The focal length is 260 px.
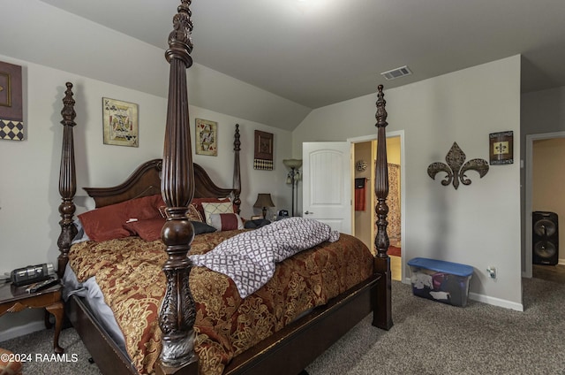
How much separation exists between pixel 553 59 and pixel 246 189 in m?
4.13

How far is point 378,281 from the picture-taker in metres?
2.37

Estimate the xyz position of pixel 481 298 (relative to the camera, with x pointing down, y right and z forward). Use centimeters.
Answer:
(129, 231, 305)

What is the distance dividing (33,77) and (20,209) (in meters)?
1.20

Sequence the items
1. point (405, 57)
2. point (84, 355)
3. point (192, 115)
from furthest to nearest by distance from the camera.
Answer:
1. point (192, 115)
2. point (405, 57)
3. point (84, 355)

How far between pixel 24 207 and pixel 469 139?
4.71 m

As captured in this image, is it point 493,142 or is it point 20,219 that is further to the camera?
point 493,142

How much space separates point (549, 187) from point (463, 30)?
4037 millimetres

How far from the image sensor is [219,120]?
3.96m

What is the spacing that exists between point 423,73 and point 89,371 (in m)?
4.38

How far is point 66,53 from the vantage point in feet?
8.04

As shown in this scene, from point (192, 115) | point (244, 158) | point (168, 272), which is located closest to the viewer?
point (168, 272)

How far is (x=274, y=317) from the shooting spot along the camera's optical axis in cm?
145

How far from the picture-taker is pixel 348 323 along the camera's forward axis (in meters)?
2.02

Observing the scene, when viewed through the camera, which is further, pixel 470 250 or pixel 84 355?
pixel 470 250

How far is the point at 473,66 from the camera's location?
3.11 metres

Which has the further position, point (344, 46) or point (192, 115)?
point (192, 115)

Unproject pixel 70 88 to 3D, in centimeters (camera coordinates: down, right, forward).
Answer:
(-91, -197, 244)

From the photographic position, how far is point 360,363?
6.34 feet

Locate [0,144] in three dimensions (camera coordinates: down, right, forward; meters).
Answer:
(-0.37, -2.42, 2.26)

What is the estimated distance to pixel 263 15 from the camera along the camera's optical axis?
2.19 metres

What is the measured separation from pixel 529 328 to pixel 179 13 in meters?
3.61

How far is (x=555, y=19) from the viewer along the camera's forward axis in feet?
7.31
